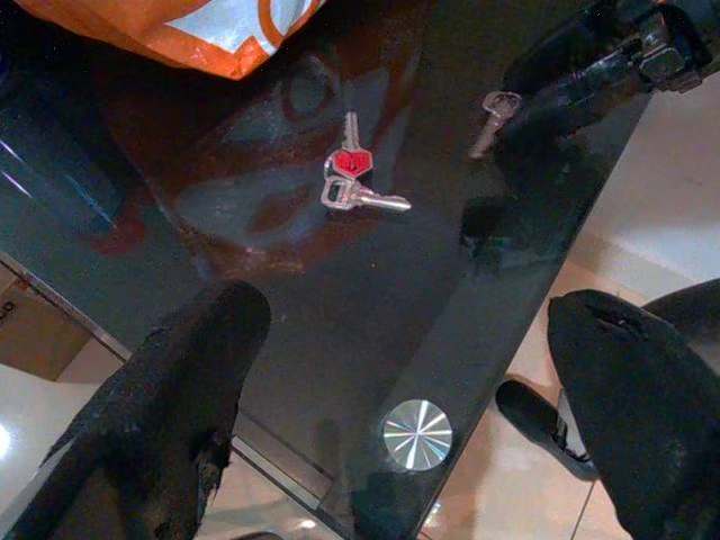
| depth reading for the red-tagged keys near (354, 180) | 0.243 meters |
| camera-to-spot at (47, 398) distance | 0.772 meters |
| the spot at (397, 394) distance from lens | 0.203 meters |
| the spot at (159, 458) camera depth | 0.060 meters |
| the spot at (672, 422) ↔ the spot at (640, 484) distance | 0.012 meters |
